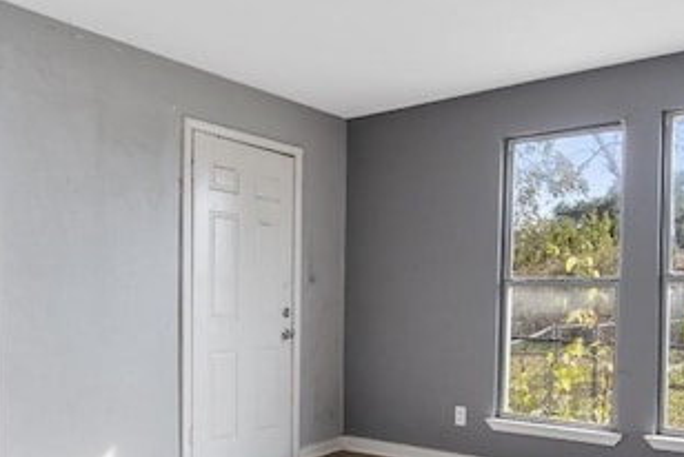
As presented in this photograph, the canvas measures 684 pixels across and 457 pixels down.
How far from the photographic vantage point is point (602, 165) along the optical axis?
13.2 feet

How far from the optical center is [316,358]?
16.0 ft

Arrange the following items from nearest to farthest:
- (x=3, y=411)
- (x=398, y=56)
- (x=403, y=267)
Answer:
(x=3, y=411)
(x=398, y=56)
(x=403, y=267)

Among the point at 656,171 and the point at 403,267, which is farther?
the point at 403,267

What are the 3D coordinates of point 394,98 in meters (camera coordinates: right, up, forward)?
(0.38, 0.87, 4.74)

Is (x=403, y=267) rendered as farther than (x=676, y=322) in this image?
Yes

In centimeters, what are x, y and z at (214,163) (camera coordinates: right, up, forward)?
(-75, 37, 428)

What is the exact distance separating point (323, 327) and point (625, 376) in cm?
218

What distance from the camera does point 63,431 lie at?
3.38 m

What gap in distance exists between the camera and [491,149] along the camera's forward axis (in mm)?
4471

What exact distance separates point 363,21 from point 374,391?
2642 mm

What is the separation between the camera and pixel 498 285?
4.34 m

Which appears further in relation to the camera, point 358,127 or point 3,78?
point 358,127

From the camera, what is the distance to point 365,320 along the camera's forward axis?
501 centimetres

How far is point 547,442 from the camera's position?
3.98m

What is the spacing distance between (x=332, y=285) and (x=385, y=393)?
902 mm

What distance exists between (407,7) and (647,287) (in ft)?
6.57

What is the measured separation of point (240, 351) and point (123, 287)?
0.93 meters

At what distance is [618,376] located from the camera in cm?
374

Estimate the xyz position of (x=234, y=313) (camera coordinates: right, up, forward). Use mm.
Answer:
(-660, -552, 4326)

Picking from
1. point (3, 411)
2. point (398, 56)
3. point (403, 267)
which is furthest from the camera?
point (403, 267)

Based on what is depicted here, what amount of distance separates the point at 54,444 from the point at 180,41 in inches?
84.5

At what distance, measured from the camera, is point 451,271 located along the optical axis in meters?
4.56
